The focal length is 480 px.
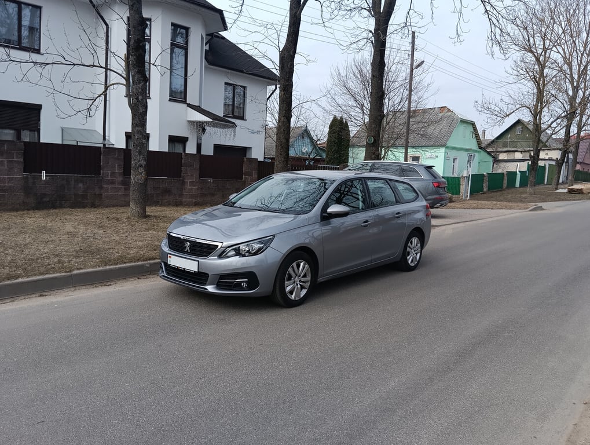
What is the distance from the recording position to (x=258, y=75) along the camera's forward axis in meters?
23.9

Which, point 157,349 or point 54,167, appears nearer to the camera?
point 157,349

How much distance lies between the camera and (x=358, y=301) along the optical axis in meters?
6.23

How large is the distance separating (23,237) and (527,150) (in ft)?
187

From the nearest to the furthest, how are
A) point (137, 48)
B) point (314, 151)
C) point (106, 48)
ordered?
point (137, 48), point (106, 48), point (314, 151)

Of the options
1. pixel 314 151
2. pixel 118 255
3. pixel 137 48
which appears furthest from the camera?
pixel 314 151

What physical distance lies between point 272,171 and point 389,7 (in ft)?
22.0

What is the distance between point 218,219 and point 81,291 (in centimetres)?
215

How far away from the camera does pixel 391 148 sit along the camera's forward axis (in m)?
37.3

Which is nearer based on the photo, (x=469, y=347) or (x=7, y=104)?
(x=469, y=347)

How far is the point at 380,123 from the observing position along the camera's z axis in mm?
15820

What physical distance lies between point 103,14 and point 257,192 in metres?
14.8

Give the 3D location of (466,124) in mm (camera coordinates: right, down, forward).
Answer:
(15611, -8909, 43656)

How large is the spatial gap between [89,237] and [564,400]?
7.74 meters

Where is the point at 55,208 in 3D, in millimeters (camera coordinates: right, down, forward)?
(-6192, -367, 12453)

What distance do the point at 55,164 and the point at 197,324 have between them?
944cm

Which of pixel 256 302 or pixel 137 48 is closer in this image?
pixel 256 302

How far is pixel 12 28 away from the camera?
53.5ft

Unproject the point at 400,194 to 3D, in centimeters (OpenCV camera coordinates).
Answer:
(175, -47, 796)

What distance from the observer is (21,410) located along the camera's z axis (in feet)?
10.9

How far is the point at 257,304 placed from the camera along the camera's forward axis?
5.88m

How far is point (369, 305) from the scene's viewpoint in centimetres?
609

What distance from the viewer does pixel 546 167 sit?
45.1 metres
